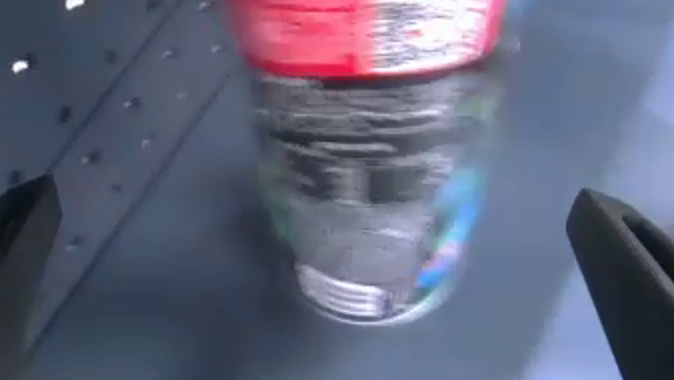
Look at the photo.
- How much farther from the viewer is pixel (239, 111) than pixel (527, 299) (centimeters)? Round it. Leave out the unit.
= 5
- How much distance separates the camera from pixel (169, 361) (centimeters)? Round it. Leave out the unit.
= 22
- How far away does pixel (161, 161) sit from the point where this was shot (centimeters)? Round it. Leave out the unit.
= 26
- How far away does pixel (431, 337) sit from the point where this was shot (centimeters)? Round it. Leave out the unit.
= 23
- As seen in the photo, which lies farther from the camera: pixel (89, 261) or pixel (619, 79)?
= pixel (619, 79)
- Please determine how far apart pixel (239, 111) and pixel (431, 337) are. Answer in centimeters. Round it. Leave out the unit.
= 13
